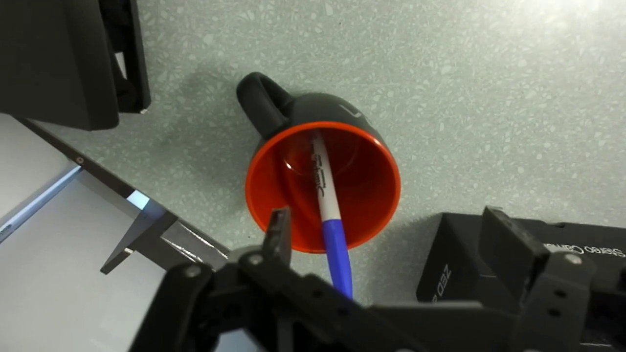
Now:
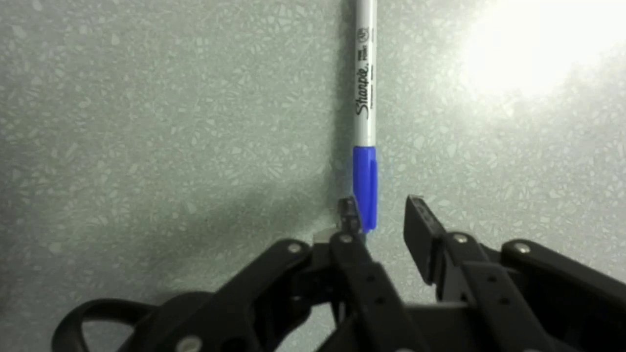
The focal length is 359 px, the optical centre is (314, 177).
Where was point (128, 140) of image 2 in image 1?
out of view
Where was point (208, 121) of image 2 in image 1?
out of view
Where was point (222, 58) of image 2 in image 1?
out of view
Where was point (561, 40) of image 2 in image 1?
out of view
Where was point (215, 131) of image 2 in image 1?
out of view
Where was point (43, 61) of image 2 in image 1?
out of view
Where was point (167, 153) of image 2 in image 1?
out of view
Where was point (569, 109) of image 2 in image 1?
out of view
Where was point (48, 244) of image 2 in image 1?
[202, 34]
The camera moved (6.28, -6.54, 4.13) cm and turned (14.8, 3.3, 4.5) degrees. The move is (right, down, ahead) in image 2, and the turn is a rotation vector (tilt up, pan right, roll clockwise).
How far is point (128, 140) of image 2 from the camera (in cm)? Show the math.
Same point in image 1: out of view, so can't triangulate
Estimated depth ≈ 20.4 cm
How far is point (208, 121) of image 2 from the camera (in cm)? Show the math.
Same point in image 1: out of view, so can't triangulate
Estimated depth ≈ 20.5 cm
